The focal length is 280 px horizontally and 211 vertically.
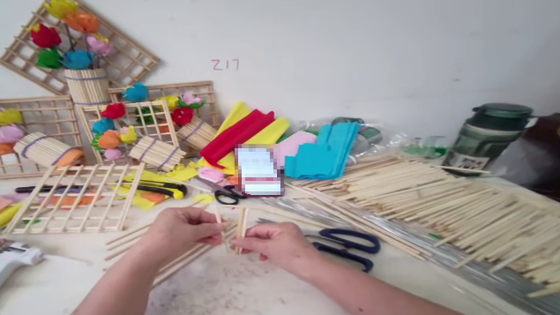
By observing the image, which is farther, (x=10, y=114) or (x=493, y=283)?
(x=10, y=114)

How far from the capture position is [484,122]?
0.599m

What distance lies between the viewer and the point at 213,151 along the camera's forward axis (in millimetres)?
534

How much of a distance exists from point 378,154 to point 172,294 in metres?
0.529

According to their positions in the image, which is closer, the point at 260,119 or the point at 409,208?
the point at 409,208

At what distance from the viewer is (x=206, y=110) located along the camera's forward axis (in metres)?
0.651

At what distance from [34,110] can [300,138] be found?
1.975 feet

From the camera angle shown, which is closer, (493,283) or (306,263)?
(306,263)

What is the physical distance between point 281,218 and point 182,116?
34.0 centimetres

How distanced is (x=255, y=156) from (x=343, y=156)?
0.173 metres

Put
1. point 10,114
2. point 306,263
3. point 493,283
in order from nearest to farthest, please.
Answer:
point 306,263 < point 493,283 < point 10,114

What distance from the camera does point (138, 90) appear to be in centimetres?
51.7

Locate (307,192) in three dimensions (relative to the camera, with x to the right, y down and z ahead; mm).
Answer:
(46, 86, 524)

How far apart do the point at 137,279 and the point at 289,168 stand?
411mm

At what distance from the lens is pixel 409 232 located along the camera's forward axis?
445mm

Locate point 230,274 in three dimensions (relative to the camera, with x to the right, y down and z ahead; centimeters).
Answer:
(-6.1, 19.6, 32.9)

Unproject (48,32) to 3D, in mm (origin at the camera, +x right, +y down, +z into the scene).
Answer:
(-404, -295, 431)

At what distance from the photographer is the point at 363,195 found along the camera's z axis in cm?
49.4

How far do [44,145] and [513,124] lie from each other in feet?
2.833

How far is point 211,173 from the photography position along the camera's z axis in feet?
1.754

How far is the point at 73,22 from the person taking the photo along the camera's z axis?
0.426 metres

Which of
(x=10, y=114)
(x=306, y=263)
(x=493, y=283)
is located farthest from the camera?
(x=10, y=114)

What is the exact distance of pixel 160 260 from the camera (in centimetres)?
25.1
